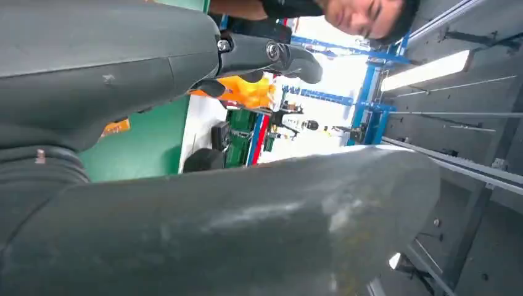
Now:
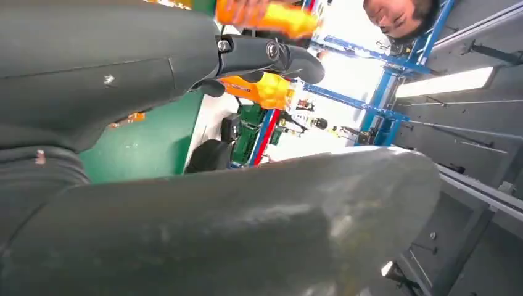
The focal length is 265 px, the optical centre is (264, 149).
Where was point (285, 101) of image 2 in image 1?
[268, 98]
